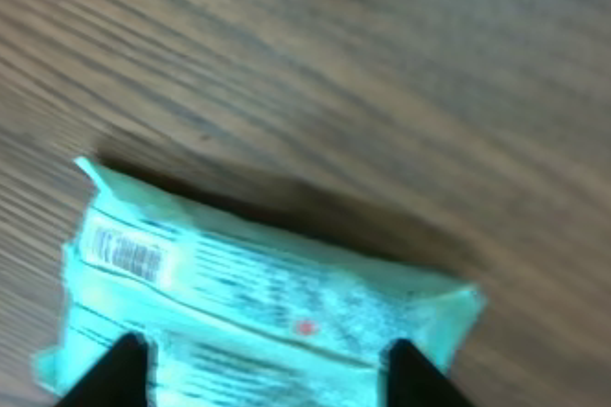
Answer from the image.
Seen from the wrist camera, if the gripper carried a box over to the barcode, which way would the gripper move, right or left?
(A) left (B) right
A
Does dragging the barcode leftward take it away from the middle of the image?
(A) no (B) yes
B
